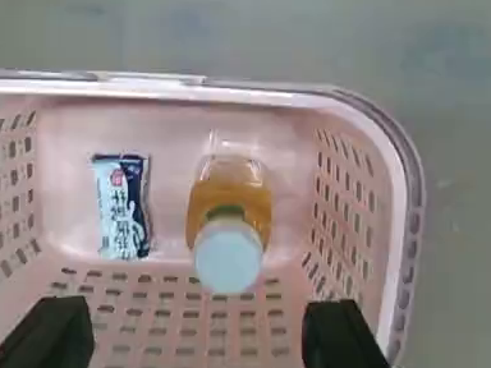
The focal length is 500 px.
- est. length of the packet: 3.5 inches
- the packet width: 1.6 inches
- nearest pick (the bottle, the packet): the bottle
